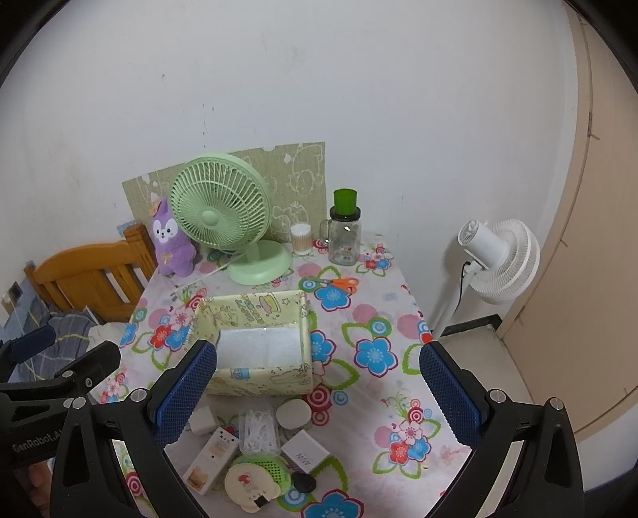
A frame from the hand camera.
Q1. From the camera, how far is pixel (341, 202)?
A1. Looking through the camera, pixel (341, 202) is about 531 mm away.

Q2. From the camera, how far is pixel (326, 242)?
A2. Looking through the camera, pixel (326, 242) is about 721 mm away.

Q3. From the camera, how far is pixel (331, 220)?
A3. Looking through the camera, pixel (331, 220) is about 579 mm away.

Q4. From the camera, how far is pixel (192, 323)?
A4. Looking through the camera, pixel (192, 323) is about 378 mm away.

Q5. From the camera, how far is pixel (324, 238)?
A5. Looking through the camera, pixel (324, 238) is about 735 mm away.

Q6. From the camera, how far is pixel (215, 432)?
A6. Looking through the camera, pixel (215, 432) is about 305 mm away.

